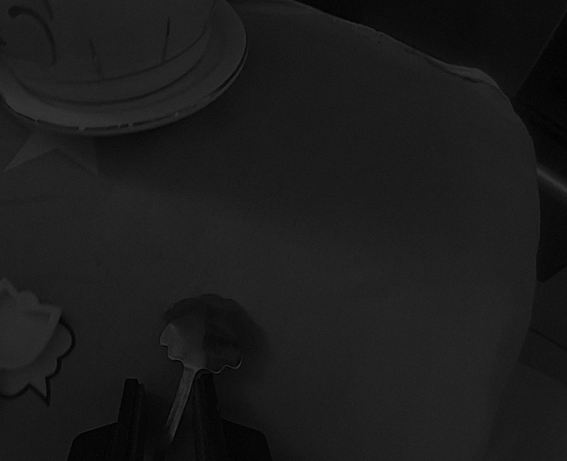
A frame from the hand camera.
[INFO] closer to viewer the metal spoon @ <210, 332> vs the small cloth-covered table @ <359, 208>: the metal spoon
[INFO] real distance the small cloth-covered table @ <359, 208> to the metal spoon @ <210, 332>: 70 millimeters
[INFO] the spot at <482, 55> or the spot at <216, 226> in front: the spot at <216, 226>
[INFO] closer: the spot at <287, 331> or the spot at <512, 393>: the spot at <287, 331>
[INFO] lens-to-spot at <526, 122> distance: 378 millimeters
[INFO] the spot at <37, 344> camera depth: 114 millimeters
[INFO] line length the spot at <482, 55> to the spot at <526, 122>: 79 millimeters
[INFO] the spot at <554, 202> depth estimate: 383 millimeters
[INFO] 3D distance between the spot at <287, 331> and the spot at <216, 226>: 41 millimeters
